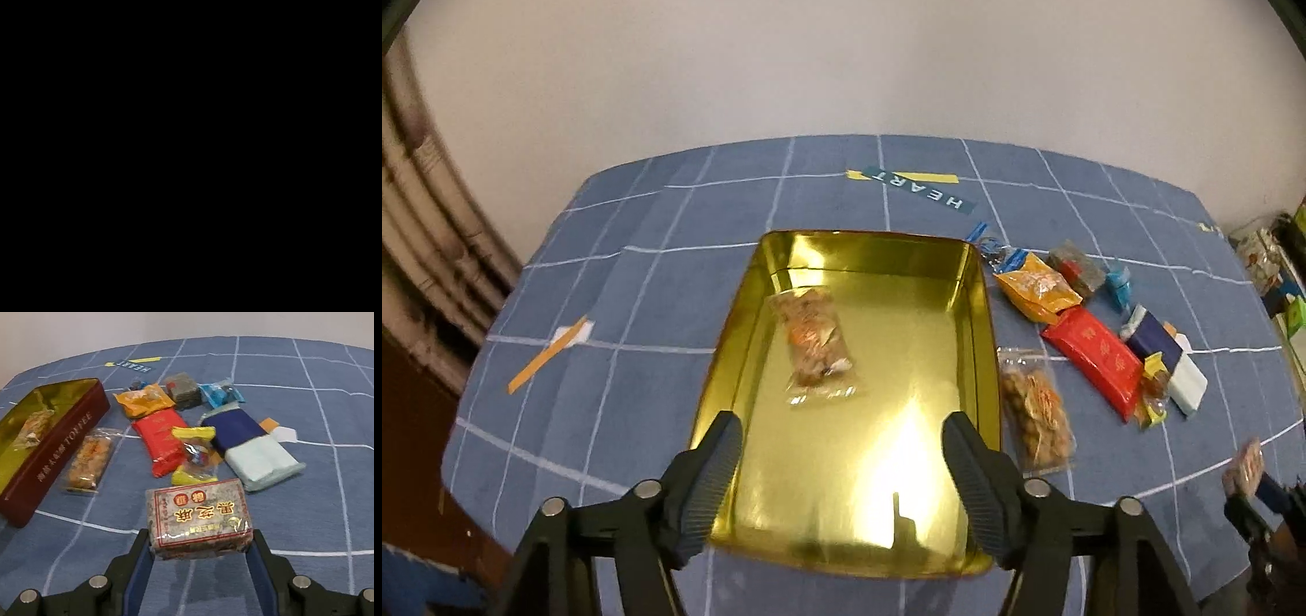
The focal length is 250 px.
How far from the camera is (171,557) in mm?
111

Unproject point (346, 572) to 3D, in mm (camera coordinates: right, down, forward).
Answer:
(122, 83, 145)

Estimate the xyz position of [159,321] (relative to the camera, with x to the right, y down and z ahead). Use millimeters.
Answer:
(-71, -350, 524)

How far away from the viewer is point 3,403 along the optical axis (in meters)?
0.54

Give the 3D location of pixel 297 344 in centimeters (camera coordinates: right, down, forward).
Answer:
(23.4, -26.0, 44.4)

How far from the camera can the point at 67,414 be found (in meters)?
0.28

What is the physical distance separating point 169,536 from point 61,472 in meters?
0.23

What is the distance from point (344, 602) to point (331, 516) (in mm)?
137

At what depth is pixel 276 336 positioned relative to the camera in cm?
48.1

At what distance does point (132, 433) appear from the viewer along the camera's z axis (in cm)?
30.7

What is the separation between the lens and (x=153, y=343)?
56.1 centimetres

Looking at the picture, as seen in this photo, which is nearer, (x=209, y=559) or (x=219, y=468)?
(x=209, y=559)

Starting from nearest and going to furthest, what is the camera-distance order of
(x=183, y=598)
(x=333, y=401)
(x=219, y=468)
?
(x=183, y=598)
(x=219, y=468)
(x=333, y=401)

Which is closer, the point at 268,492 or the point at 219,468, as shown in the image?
the point at 268,492

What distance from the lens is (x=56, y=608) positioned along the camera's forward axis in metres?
0.07

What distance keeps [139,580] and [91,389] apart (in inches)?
11.88

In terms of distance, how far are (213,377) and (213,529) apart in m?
0.32

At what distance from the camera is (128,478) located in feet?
0.83

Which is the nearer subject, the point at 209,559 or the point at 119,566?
the point at 119,566

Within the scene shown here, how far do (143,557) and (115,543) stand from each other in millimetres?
115

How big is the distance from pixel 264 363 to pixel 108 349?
437 millimetres

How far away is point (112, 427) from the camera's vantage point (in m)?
0.32

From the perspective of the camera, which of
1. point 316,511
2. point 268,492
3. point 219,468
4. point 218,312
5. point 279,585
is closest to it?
point 279,585
